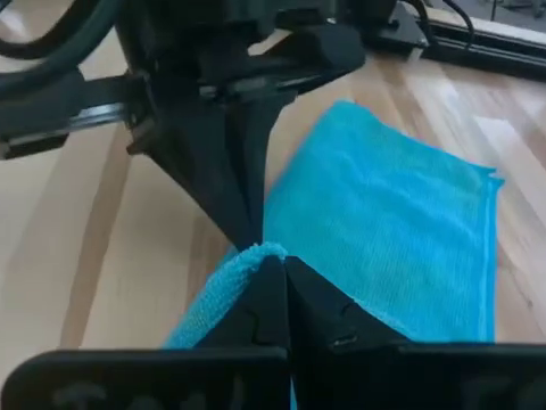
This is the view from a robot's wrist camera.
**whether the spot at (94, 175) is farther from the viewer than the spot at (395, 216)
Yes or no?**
no

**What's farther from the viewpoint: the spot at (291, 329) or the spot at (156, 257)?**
the spot at (156, 257)

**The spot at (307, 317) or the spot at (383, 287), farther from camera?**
the spot at (383, 287)

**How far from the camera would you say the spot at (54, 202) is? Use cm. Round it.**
approximately 20cm

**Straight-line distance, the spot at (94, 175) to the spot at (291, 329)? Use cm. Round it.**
approximately 18cm

